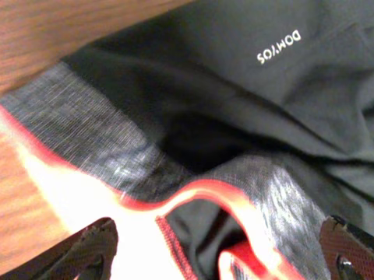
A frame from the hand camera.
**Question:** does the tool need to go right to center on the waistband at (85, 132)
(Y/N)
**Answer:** N

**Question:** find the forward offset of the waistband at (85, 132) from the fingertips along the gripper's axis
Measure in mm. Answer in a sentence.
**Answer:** The approach depth from the fingertips to the waistband at (85, 132) is about 73 mm.

